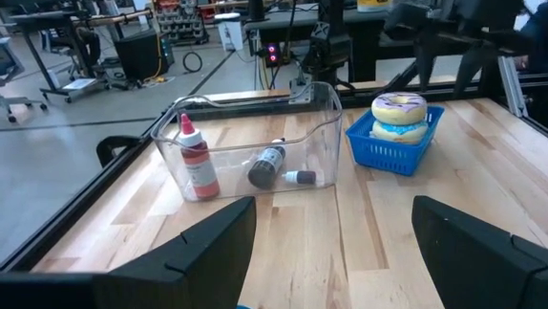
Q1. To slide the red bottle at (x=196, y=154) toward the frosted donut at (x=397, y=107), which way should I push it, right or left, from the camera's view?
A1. Right

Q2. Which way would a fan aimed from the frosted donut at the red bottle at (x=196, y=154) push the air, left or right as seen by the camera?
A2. Left

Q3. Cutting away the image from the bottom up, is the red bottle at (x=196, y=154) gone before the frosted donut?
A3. Yes

